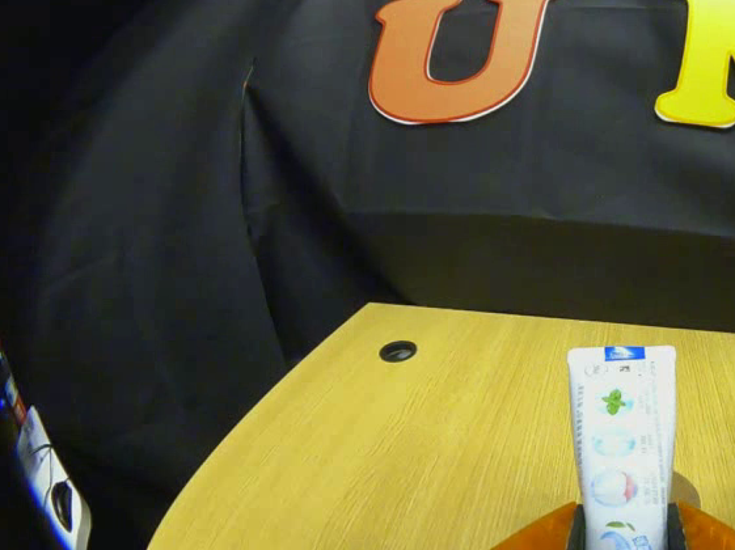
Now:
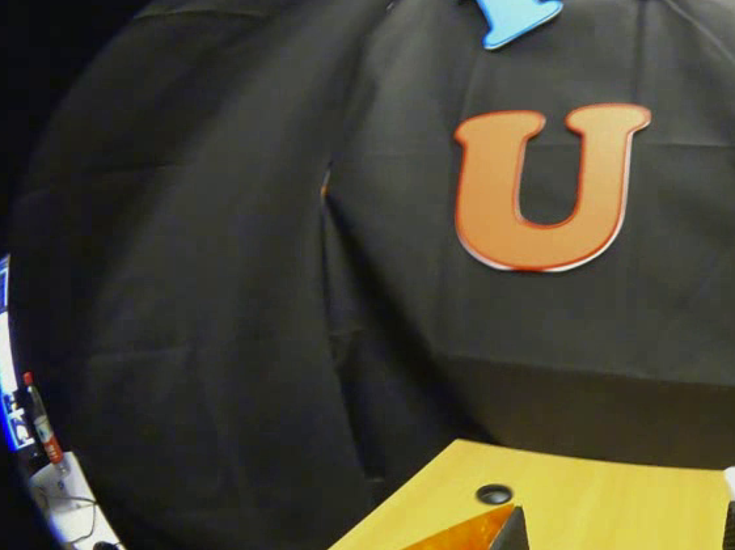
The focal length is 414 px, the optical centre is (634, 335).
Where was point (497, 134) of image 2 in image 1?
[415, 10]
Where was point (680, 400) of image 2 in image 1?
[584, 245]
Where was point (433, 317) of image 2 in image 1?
[344, 182]
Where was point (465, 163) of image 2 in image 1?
[382, 38]
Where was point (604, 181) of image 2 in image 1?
[516, 39]
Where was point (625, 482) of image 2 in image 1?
[529, 332]
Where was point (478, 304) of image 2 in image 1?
[385, 160]
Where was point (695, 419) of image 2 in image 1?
[600, 266]
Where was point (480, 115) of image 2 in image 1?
out of view
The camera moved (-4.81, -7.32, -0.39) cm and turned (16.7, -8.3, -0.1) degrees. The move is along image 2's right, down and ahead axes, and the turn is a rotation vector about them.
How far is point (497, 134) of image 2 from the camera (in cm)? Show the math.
Same point in image 1: (415, 10)
Lens distortion: too large to triangulate
Depth by eye ~ 55.3 cm
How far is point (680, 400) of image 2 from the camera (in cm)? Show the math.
Same point in image 1: (584, 245)
Lens distortion: too large to triangulate
Depth by eye ~ 54.2 cm
